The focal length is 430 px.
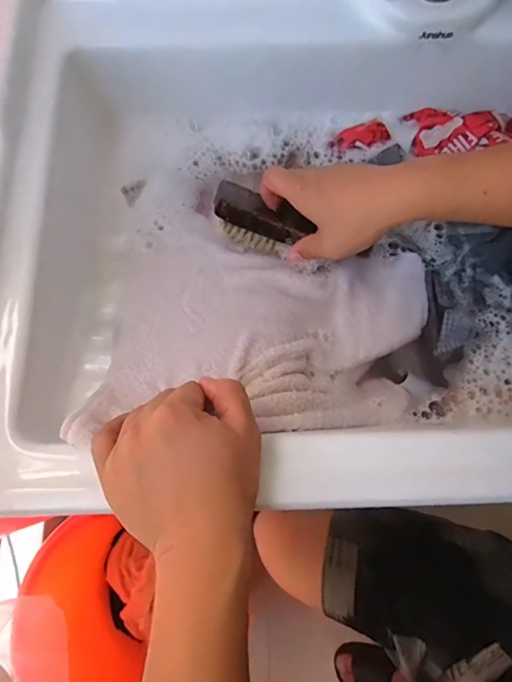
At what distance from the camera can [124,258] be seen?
1.418 ft

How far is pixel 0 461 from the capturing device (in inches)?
12.39

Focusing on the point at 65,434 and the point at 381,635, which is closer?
the point at 65,434

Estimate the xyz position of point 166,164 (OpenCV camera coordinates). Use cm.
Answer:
(-10.1, -19.9, 48.8)

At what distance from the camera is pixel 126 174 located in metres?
0.476

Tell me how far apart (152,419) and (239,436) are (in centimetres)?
5.6

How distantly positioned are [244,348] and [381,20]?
34.3 centimetres

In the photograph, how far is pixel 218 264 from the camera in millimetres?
444

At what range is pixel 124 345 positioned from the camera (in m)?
0.390

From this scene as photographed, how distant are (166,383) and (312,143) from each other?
328mm

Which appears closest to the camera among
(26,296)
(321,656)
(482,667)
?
(26,296)

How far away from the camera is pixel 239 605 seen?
0.802 ft

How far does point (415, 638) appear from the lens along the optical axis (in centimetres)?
44.2

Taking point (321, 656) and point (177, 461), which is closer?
point (177, 461)

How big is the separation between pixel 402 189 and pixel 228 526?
0.912 ft

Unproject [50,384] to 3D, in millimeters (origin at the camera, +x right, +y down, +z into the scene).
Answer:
(-168, 36, 353)

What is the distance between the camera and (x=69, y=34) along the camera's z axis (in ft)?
1.467

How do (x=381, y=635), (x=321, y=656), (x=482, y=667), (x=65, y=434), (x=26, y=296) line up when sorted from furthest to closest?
(x=321, y=656), (x=381, y=635), (x=482, y=667), (x=26, y=296), (x=65, y=434)

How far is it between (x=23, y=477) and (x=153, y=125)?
39.0 centimetres

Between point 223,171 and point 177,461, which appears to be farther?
point 223,171

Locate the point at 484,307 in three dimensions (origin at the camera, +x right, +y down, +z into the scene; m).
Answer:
(0.230, -0.034, 0.437)

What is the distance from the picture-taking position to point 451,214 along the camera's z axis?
336 millimetres

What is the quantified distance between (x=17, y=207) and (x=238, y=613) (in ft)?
1.150
